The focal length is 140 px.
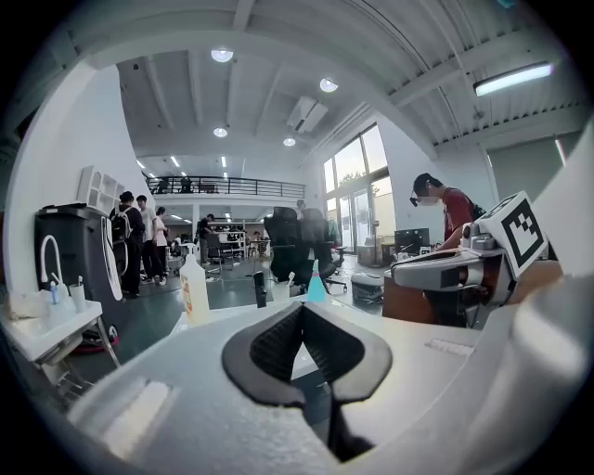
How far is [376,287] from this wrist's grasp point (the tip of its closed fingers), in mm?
1770

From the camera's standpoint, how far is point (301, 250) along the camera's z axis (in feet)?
5.564

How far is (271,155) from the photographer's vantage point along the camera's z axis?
6.357 meters

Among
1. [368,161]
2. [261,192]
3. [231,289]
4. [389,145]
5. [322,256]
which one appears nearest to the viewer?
[322,256]

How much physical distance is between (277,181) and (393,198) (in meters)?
5.291

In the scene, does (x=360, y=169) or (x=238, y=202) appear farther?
(x=238, y=202)

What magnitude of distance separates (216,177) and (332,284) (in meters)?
6.270

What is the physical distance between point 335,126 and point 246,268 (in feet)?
18.894

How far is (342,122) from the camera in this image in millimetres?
4104

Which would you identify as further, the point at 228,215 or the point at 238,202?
the point at 228,215

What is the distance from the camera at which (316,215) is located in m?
1.730

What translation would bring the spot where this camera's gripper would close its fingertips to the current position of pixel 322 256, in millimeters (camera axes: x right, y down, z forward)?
(295, 201, 1593)

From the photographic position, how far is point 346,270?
3.123 meters

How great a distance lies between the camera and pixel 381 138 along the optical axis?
315.2 centimetres

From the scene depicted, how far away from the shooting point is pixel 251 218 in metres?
7.261

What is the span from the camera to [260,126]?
5.075 m

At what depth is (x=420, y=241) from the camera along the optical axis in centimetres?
208.1

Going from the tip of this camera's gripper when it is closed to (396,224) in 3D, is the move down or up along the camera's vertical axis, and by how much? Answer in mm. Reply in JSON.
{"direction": "up", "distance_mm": 335}

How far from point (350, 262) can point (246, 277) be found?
116.47 inches

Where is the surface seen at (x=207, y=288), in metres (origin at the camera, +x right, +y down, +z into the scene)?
(-1.506, 0.870, 2.020)

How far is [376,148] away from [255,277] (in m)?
5.155

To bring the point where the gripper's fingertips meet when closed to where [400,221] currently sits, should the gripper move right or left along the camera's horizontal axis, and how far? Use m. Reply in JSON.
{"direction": "right", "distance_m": 2.566}

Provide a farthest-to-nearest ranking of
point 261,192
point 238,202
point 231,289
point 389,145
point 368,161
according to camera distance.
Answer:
point 261,192, point 238,202, point 368,161, point 389,145, point 231,289

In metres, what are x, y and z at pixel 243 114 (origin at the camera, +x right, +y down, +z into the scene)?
(-2.208, -4.950, 4.427)

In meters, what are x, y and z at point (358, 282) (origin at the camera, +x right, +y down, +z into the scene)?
(0.755, 0.580, 1.616)

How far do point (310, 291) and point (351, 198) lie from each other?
5.025 m

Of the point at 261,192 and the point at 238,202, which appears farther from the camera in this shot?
the point at 261,192
